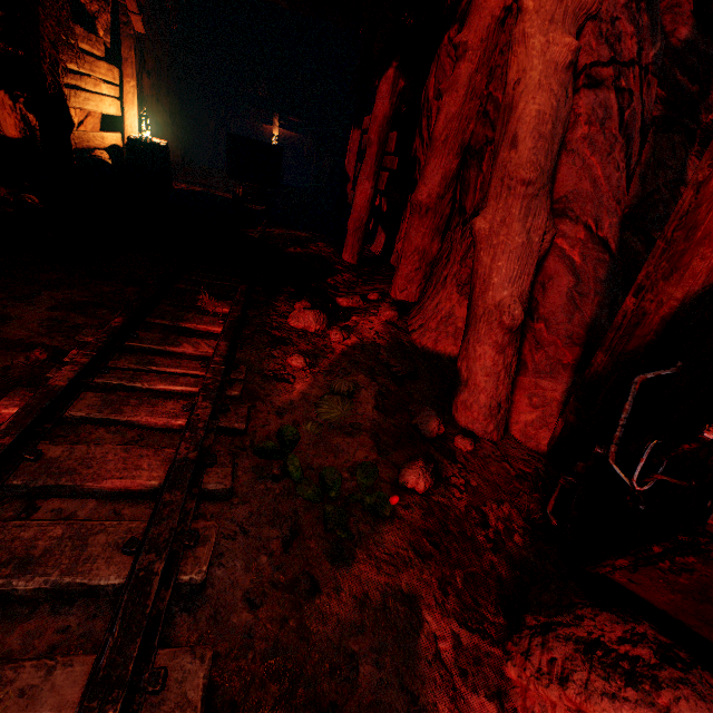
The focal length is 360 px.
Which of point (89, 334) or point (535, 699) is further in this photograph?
point (89, 334)

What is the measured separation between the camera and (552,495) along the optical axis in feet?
6.34

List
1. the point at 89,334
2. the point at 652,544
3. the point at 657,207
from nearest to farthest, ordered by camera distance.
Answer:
the point at 652,544, the point at 89,334, the point at 657,207

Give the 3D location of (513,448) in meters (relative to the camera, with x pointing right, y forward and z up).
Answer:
(1.06, 2.42, -0.62)

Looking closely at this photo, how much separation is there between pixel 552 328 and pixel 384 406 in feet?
4.11

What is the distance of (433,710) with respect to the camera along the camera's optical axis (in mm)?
1222

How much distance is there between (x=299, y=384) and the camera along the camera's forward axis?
8.13 ft

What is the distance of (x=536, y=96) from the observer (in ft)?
7.34

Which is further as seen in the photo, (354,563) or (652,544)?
(354,563)

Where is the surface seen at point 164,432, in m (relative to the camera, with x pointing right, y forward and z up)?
(-1.04, 1.92, -0.41)

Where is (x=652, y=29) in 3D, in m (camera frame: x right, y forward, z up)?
(2.21, 2.67, 2.45)

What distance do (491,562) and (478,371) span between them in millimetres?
1135

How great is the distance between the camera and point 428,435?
221 cm

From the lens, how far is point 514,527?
192 cm

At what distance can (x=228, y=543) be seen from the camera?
1540 millimetres

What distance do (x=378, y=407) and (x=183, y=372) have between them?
129cm

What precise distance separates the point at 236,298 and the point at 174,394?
1.39 metres

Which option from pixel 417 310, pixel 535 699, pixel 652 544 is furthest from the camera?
pixel 417 310

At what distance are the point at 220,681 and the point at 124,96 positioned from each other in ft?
28.7

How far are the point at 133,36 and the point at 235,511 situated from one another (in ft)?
27.4

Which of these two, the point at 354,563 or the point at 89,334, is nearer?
the point at 354,563

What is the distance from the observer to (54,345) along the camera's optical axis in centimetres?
221

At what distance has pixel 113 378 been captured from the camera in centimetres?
208
